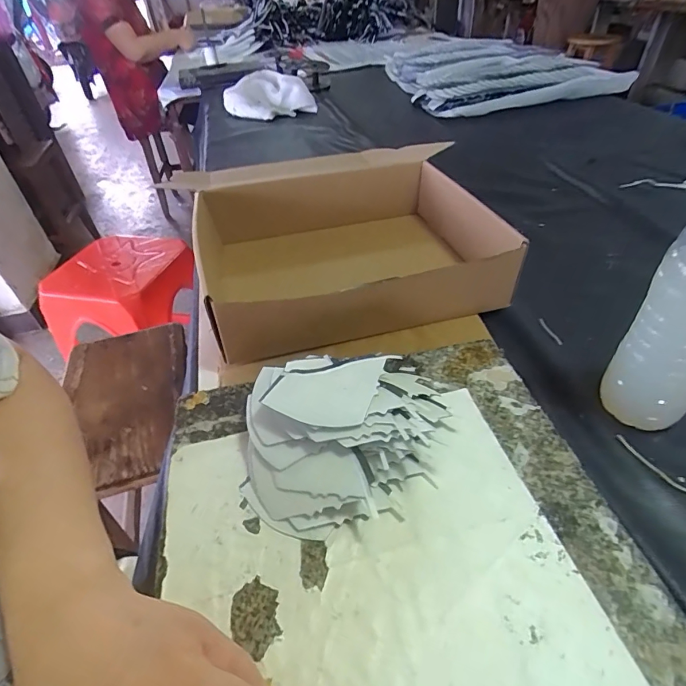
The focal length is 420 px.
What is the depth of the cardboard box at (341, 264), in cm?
53.7
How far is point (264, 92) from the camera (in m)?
1.137
